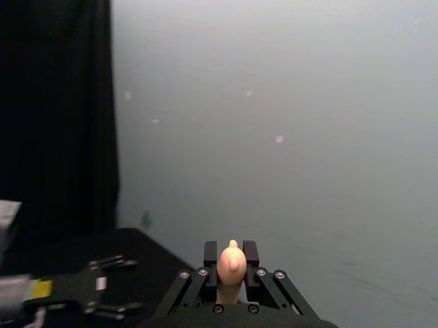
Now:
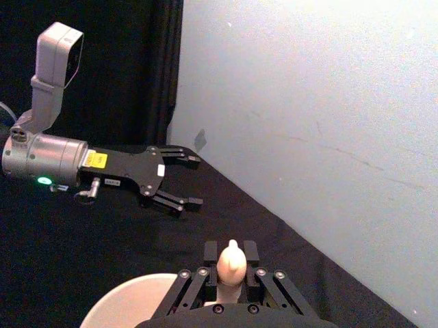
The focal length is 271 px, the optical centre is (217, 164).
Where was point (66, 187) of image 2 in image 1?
[11, 322]
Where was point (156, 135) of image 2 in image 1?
[104, 220]
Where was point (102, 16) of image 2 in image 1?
[40, 122]
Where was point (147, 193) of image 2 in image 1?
[88, 310]
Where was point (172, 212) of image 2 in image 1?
[113, 321]
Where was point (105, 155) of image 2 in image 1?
[48, 282]
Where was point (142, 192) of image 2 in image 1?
[84, 310]
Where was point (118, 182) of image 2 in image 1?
[62, 304]
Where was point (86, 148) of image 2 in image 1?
[31, 280]
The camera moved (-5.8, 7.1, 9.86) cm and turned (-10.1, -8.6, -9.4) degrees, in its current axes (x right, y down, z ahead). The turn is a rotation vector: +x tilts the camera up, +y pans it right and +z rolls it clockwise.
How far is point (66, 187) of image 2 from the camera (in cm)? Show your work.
Match in image 1: (11, 322)
Lens distortion: small
Without the rotation = (11, 322) rotated by (10.1, 8.6, 9.4) degrees = (65, 226)
Parallax in y = 226 - 187 = 39 px
Pixels from centre = 226 - 164 = 62 px
Depth = (focal length * move down - pixels from centre * move ahead) / parallax = (271 * 7.1 - 62 * 9.86) / 39 = (1924.1 - 611.32) / 39 = 1312.78 / 39 = 33.7 cm
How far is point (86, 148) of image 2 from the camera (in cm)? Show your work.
Match in image 1: (31, 280)
Lens distortion: small
Without the rotation = (31, 280) rotated by (10.1, 8.6, 9.4) degrees = (82, 196)
Parallax in y = 196 - 148 = 48 px
Pixels from centre = 196 - 164 = 32 px
Depth = (focal length * move down - pixels from centre * move ahead) / parallax = (271 * 7.1 - 32 * 9.86) / 48 = (1924.1 - 315.52) / 48 = 1608.58 / 48 = 33.5 cm
